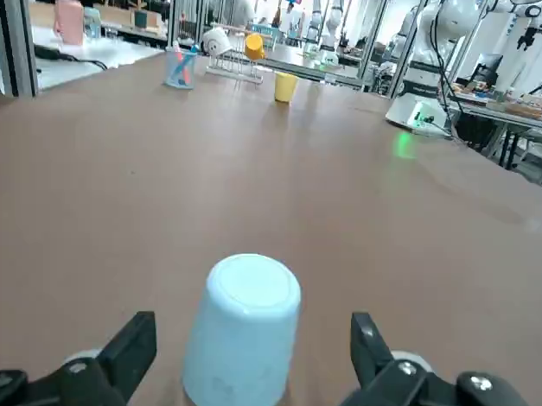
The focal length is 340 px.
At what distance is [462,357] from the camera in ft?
0.947

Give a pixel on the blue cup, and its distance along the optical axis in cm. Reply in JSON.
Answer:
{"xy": [245, 329], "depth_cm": 18.2}

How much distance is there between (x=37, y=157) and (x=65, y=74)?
54.5 cm

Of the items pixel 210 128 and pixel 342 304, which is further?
pixel 210 128

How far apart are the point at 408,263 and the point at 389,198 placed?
19.1cm

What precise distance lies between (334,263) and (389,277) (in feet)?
0.205

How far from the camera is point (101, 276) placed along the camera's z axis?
28.6cm

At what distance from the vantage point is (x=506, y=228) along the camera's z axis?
569 mm

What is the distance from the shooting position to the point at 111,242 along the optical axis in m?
0.329

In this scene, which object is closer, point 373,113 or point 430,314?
point 430,314

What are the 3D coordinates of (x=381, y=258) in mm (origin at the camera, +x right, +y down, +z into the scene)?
(133, 67, 402)

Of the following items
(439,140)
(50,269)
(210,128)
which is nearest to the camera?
(50,269)

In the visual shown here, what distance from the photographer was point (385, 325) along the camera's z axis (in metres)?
0.305

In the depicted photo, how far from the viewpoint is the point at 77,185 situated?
0.406 meters

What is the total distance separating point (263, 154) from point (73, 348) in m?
0.468

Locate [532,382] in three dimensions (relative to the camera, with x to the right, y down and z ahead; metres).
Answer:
(0.224, 0.153, 0.281)

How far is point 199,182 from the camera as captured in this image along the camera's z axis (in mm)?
477

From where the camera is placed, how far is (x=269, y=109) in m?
0.973
